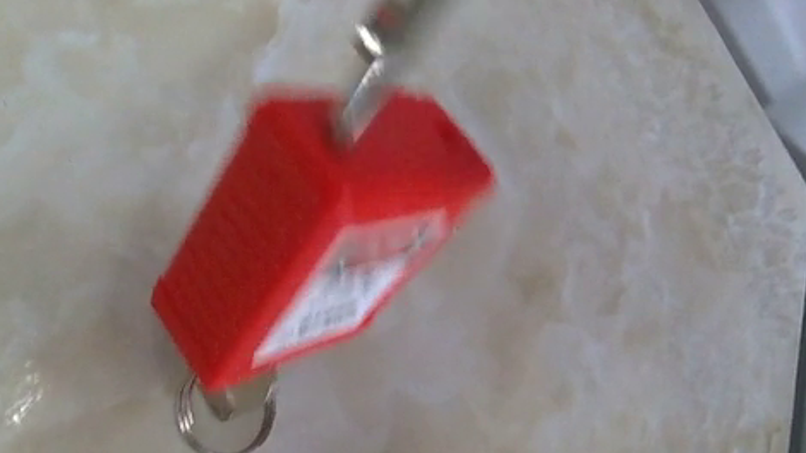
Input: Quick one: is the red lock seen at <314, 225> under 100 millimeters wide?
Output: Yep.
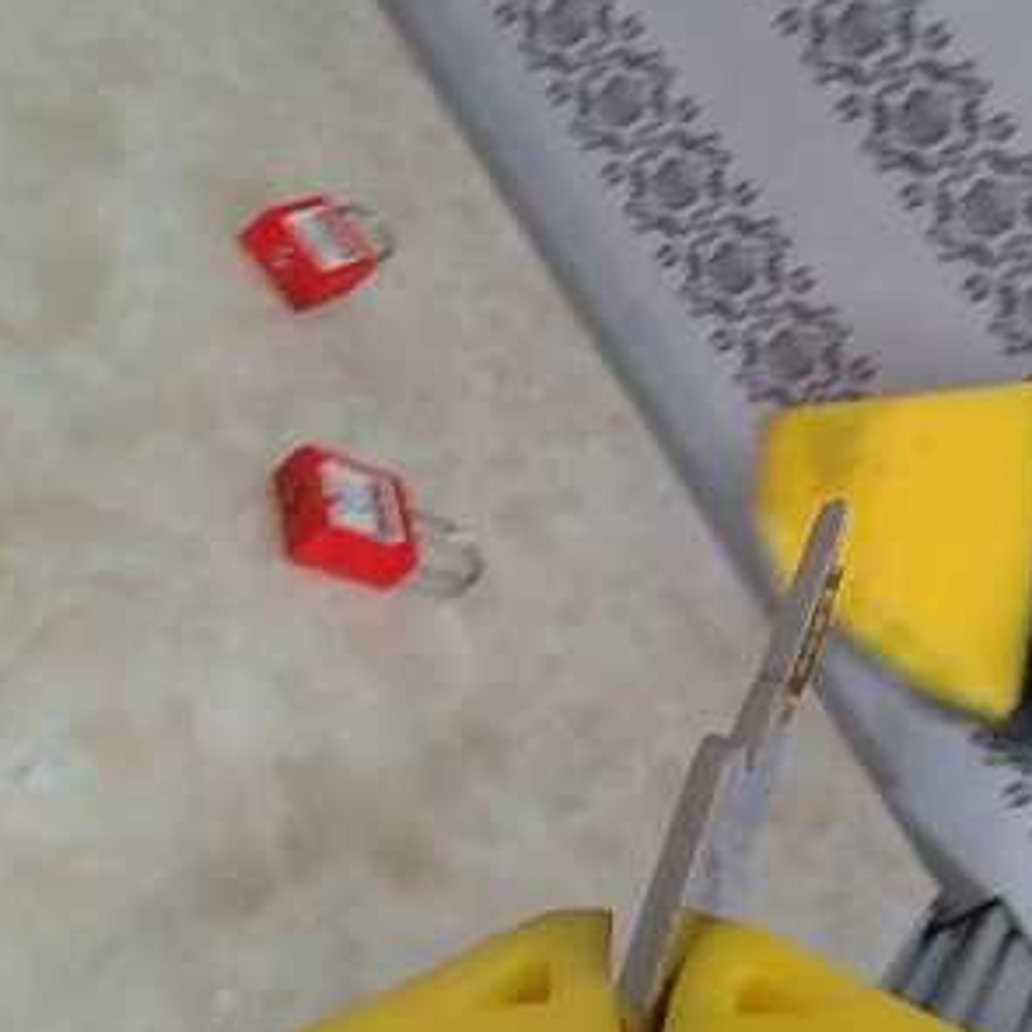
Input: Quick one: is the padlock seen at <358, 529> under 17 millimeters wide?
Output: Nope.
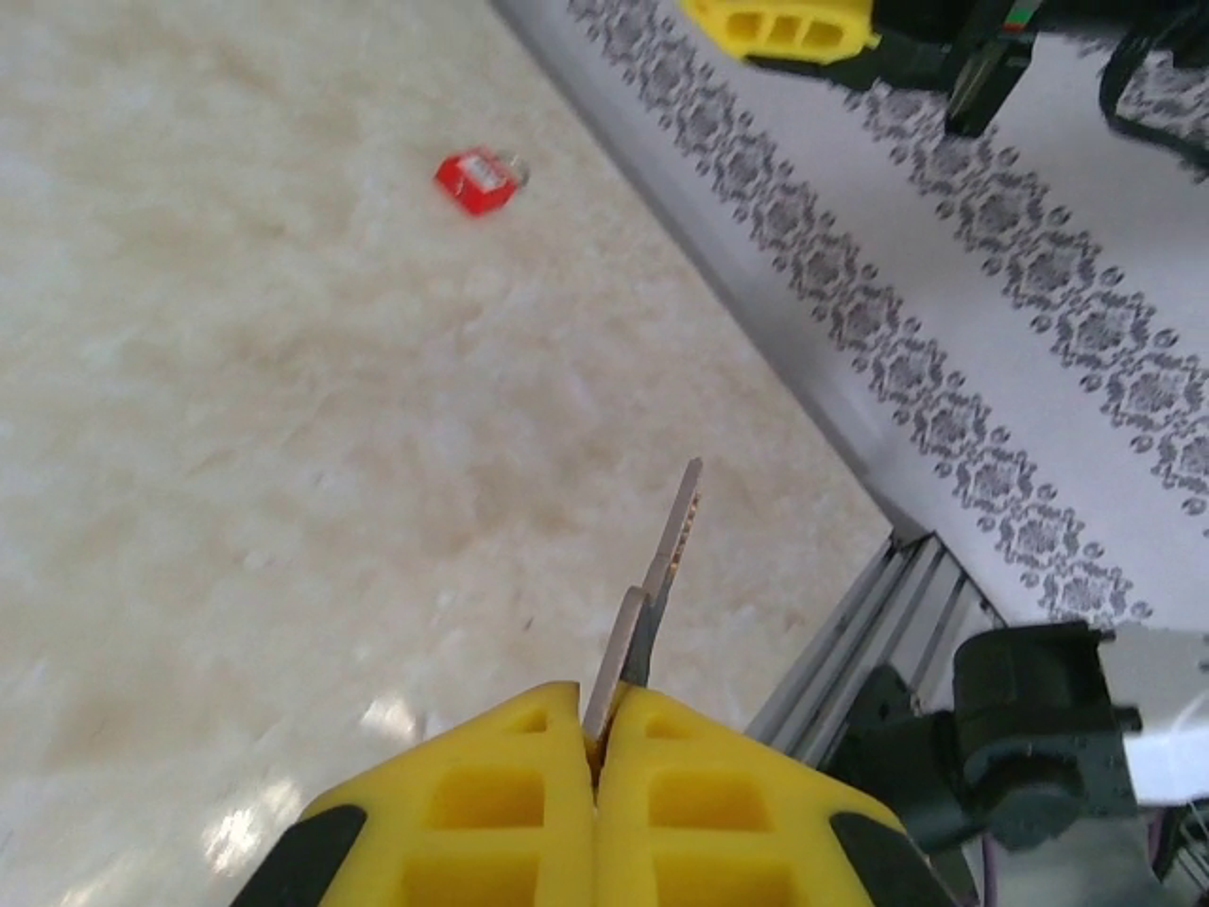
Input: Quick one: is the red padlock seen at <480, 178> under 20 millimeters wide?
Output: Nope.
